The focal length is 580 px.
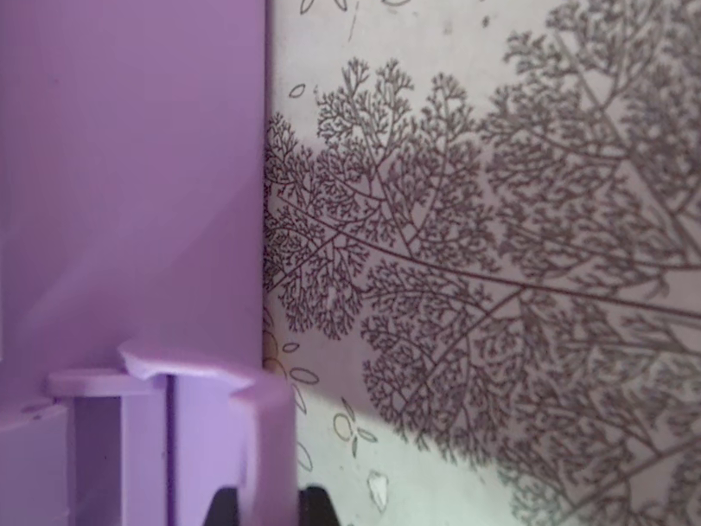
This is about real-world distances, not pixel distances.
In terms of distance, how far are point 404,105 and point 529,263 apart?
3.6 cm

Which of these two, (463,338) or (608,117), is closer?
(608,117)

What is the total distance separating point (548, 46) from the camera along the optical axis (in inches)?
3.65

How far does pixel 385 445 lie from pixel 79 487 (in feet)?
0.201

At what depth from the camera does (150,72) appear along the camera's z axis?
0.367ft

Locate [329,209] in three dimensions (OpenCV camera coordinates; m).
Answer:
(-0.005, -0.012, 0.131)

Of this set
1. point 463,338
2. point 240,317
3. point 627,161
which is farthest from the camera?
point 240,317

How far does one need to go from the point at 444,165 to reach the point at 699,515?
0.195 ft

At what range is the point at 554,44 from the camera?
0.302 feet

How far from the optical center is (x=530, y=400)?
0.340ft

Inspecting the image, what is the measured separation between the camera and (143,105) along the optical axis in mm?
112

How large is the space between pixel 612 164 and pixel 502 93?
21 mm

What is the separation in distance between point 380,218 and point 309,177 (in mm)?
23

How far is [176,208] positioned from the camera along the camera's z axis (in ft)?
0.398

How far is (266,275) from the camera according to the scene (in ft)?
0.488

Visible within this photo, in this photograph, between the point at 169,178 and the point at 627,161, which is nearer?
the point at 627,161

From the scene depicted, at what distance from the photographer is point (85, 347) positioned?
0.355ft

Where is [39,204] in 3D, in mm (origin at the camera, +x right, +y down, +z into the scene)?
(-56, -10, 97)

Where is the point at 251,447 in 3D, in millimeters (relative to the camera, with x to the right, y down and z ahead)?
(-14, 23, 80)

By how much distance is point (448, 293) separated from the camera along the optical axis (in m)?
0.112

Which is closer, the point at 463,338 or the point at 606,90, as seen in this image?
the point at 606,90

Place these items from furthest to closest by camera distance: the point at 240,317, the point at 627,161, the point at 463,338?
the point at 240,317, the point at 463,338, the point at 627,161
